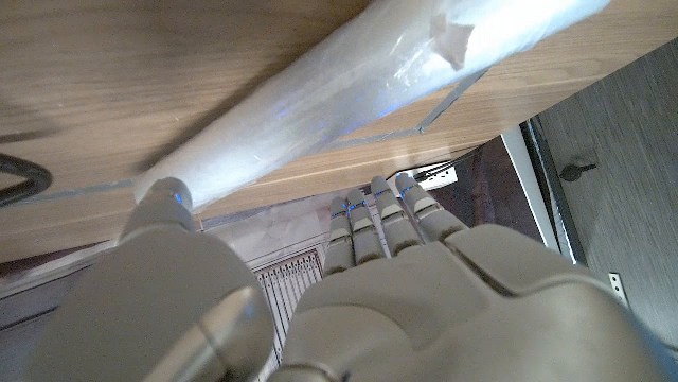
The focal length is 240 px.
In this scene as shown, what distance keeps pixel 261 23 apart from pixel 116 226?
431mm

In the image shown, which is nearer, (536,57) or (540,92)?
(536,57)

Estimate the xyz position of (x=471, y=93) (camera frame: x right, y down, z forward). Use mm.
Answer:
(140, -98, 241)

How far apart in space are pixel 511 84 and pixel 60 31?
0.327 meters

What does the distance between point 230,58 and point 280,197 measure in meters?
0.365

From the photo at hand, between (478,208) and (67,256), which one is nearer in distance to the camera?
(67,256)

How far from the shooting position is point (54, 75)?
10.8 cm

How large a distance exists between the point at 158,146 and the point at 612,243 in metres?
2.082

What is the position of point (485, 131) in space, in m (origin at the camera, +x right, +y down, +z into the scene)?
(0.249, -0.102, 0.390)

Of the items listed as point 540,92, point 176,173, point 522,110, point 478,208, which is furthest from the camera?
point 478,208

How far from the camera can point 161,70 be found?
0.120 m

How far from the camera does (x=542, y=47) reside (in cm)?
18.9

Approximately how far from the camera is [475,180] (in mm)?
635

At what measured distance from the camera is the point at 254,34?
114mm

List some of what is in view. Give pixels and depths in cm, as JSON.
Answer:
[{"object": "roll", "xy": [350, 86], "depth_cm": 11.2}]

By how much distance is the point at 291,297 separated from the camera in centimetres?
50.0

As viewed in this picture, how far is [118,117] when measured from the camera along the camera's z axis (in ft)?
0.471

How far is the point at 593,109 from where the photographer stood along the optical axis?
127.5 cm
